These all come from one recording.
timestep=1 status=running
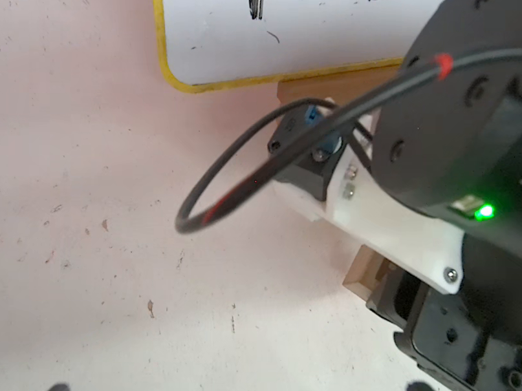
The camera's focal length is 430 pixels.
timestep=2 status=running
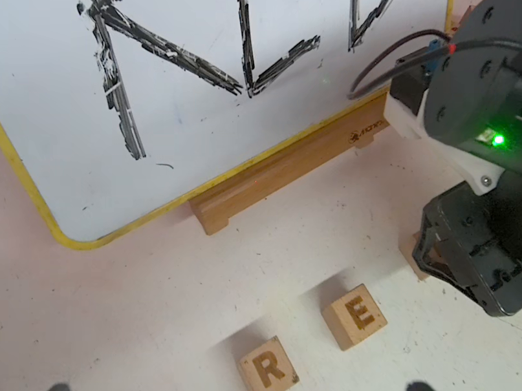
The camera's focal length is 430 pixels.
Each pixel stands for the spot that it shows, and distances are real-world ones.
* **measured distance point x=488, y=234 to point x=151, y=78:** 21.4 centimetres
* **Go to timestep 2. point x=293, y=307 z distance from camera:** 34.1 centimetres
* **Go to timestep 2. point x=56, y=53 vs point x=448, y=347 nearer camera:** point x=56, y=53
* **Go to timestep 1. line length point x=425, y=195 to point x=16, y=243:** 27.5 centimetres
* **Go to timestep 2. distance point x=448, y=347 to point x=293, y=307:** 11.8 centimetres
